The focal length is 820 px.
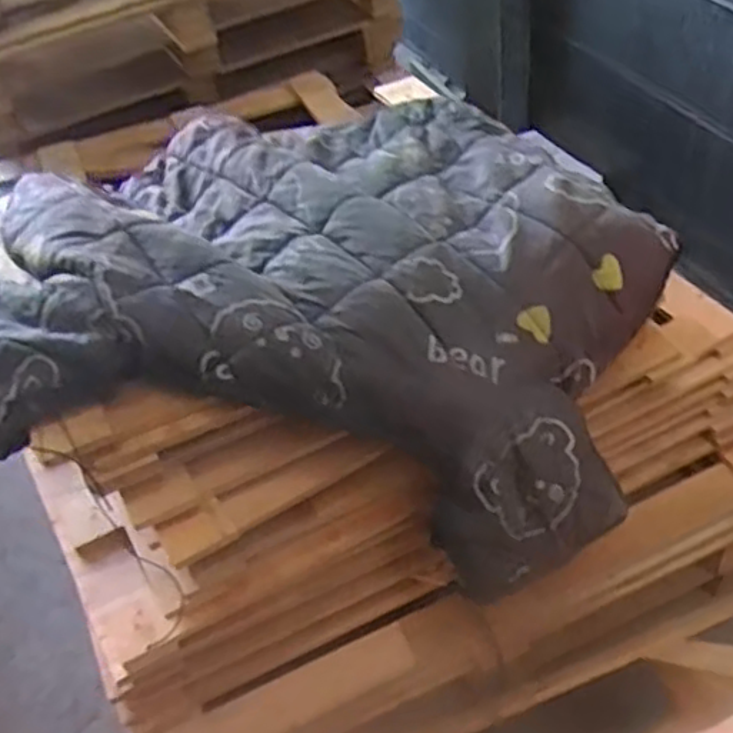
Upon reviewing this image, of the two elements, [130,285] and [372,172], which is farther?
[372,172]

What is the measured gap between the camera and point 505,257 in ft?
3.443

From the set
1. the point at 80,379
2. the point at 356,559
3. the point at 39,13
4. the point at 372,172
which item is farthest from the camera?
the point at 39,13

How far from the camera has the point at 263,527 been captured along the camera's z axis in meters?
1.009

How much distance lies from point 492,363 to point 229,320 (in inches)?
12.32

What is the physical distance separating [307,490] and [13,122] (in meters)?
1.427

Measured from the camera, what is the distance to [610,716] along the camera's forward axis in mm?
1166

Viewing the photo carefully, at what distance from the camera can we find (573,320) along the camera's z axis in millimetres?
1029

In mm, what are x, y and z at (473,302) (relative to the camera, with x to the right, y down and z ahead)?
(135, -77, 1022)

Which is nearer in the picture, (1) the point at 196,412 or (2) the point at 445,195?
(1) the point at 196,412

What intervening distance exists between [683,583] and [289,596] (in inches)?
26.74

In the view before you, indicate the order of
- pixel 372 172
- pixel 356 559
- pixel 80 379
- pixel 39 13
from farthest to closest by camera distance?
pixel 39 13 → pixel 372 172 → pixel 356 559 → pixel 80 379

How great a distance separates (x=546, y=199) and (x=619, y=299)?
0.165 metres

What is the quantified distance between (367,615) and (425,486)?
21.7 cm

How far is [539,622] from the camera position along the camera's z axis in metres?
1.165

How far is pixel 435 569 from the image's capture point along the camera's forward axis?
1.166 meters

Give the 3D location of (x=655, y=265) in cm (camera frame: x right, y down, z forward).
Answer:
(39.2, -13.6, 109.5)

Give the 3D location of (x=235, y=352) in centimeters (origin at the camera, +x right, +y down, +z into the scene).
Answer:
(-14.8, -1.3, 97.4)

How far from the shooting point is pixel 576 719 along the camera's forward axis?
3.890 ft

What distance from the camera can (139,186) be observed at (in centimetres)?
135.0

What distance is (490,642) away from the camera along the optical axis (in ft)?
3.830

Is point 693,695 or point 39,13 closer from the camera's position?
point 693,695

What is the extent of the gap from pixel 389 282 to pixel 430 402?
15.3cm
